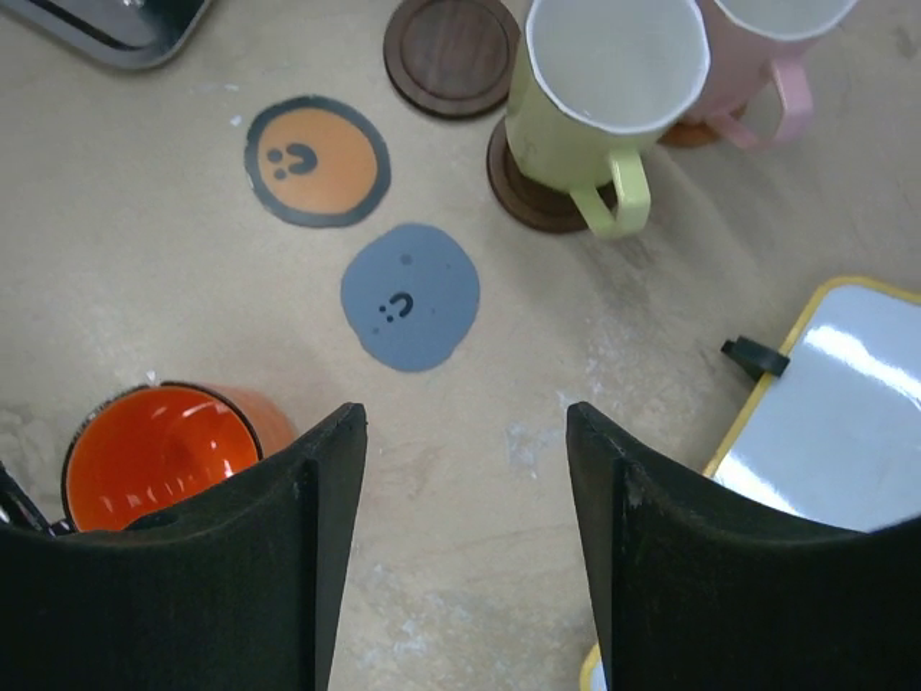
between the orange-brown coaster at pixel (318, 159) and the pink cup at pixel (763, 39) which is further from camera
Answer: The orange-brown coaster.
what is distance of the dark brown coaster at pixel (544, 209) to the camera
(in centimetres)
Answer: 35.4 centimetres.
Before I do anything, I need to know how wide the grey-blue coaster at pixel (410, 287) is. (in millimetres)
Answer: 83 millimetres.
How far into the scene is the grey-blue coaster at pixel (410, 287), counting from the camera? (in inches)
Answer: 13.8 inches.
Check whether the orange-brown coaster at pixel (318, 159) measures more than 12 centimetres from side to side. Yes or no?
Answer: No.
